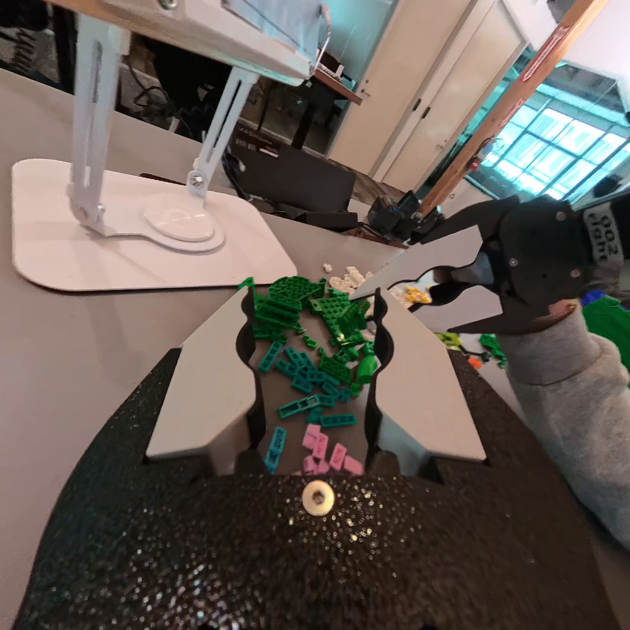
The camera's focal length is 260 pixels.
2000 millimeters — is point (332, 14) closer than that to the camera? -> no
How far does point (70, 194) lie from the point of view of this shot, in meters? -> Roughly 0.189 meters from the viewpoint.
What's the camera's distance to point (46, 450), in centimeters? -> Point (46, 450) sits about 12.4 centimeters away.
